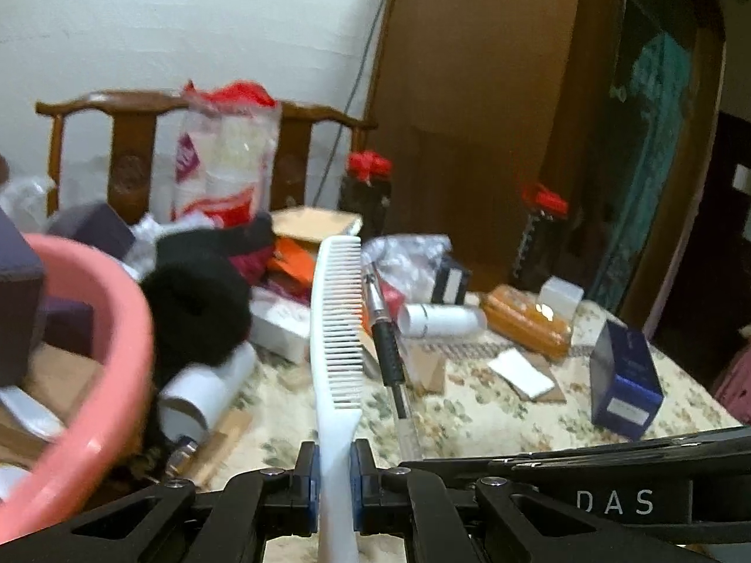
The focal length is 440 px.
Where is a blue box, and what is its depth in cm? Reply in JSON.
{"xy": [624, 380], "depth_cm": 35.4}
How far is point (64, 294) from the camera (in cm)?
27.9
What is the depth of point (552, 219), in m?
0.62
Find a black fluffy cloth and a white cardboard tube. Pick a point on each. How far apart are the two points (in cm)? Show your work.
Black fluffy cloth: pixel (197, 298), depth ~ 29.0 cm
White cardboard tube: pixel (419, 322), depth ~ 45.8 cm
Difference across the image ~ 18.4 cm
Depth difference = 45.8 - 29.0 = 16.8 cm
Straight-line distance = sqrt(difference across the image**2 + depth difference**2) = sqrt(18.4**2 + 16.8**2) = 24.9 cm
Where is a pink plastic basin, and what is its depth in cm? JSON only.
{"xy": [67, 472], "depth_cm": 12.8}
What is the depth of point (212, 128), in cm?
46.3
